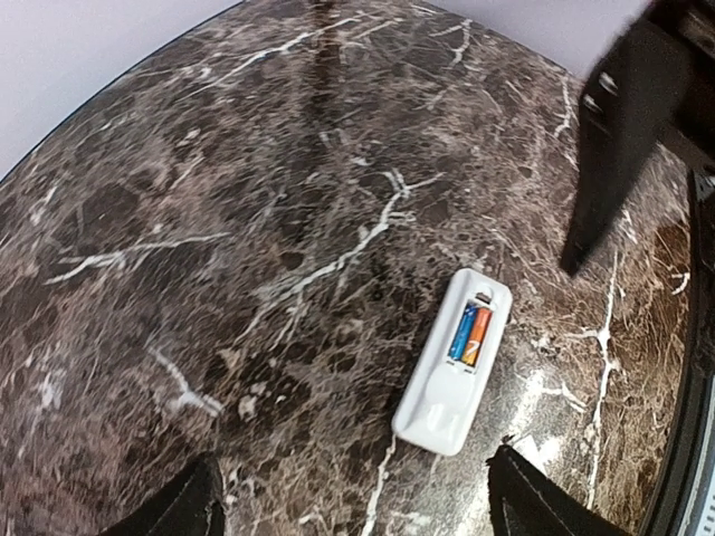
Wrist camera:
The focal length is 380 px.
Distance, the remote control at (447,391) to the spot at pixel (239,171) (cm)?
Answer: Roughly 24.3 centimetres in a straight line.
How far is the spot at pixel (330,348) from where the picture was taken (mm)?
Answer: Around 257 millimetres.
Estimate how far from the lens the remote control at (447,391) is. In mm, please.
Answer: The camera is 229 millimetres from the remote control at (447,391).
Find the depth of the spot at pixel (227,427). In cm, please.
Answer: Approximately 22.7 centimetres.
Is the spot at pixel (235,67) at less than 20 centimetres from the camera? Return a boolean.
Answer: false
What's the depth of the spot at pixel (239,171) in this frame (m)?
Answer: Close to 0.318 metres.
